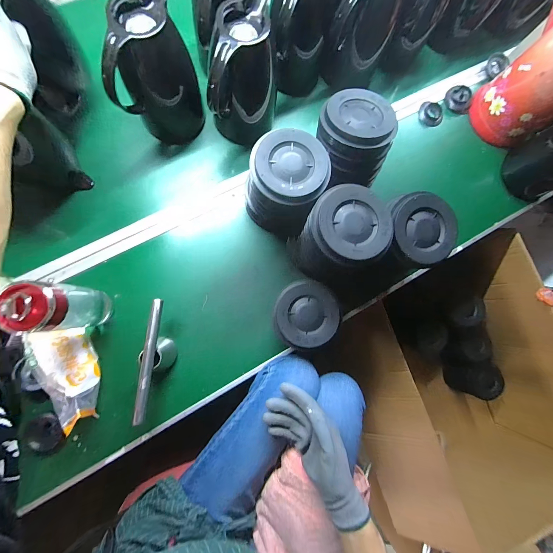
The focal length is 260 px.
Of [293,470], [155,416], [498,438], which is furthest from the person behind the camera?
[498,438]

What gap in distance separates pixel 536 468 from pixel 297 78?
1.355 metres

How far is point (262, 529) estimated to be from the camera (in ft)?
1.472

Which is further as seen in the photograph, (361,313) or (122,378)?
(361,313)

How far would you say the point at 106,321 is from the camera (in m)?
0.487

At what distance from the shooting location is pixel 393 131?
40.3 centimetres

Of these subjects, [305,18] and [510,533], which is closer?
[305,18]

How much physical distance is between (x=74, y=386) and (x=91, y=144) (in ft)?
1.478

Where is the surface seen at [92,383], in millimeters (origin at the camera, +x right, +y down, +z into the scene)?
(-315, 184, 447)

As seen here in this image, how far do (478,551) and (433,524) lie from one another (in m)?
0.084

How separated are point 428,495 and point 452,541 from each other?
10.7 cm

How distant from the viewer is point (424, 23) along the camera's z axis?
534 mm

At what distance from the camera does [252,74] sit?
437 mm

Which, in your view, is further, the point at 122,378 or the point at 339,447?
the point at 122,378

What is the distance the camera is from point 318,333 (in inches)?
17.82

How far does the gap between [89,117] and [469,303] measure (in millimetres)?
1081

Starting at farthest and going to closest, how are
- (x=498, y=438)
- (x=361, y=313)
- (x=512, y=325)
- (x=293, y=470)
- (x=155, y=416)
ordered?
(x=498, y=438), (x=512, y=325), (x=361, y=313), (x=155, y=416), (x=293, y=470)

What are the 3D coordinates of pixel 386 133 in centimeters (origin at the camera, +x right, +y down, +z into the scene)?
(16.6, -21.6, 39.4)

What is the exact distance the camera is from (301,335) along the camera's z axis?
0.452 metres

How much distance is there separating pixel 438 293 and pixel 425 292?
48mm

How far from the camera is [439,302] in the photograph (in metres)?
0.895

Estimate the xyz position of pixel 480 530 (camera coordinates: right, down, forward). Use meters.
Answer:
(0.793, 0.990, 1.016)

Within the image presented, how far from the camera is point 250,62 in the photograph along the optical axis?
42.0 cm
